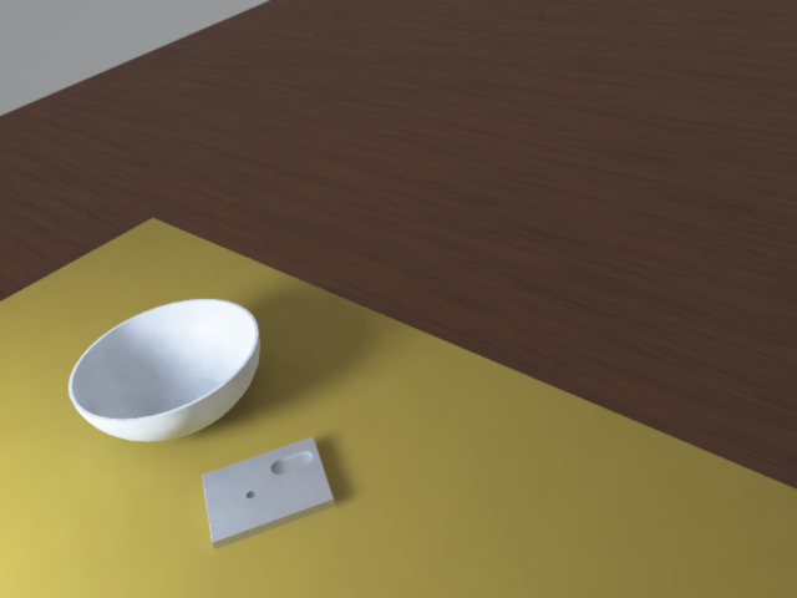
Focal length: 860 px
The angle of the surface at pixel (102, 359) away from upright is 18°.
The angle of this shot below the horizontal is 33°.
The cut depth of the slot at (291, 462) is 0.004 m.
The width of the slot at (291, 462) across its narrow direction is 0.019 m.
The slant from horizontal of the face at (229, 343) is 49°.
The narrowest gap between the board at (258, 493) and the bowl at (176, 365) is 0.044 m.
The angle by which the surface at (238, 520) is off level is 0°.
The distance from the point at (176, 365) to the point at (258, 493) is 0.227 m.
